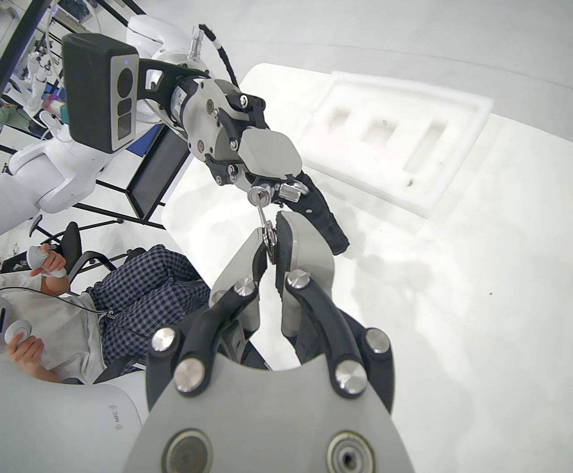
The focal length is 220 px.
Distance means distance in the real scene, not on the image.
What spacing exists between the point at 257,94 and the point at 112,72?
1.887 feet

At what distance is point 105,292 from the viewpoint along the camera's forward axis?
0.802 meters

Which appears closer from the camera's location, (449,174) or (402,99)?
(449,174)

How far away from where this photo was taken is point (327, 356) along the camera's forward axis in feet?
0.207

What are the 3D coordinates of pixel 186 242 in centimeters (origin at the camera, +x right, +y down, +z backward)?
(-26.3, 5.1, -61.3)

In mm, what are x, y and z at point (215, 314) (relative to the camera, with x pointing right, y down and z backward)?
(-22, 32, -75)

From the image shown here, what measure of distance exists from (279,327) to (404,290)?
24.8 cm

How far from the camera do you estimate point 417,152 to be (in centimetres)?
35.2

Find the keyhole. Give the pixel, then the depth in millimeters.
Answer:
[258,194], 169 millimeters

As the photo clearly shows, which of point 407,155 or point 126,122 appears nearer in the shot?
point 126,122

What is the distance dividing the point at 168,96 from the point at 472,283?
0.469 metres

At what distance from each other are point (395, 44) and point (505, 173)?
1.236 m

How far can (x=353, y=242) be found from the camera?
0.398m

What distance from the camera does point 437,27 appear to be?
0.995 m

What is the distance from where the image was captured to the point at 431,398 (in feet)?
0.943

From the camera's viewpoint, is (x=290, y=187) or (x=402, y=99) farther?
(x=402, y=99)

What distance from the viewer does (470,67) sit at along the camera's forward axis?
2.889ft

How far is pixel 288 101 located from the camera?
0.549 metres
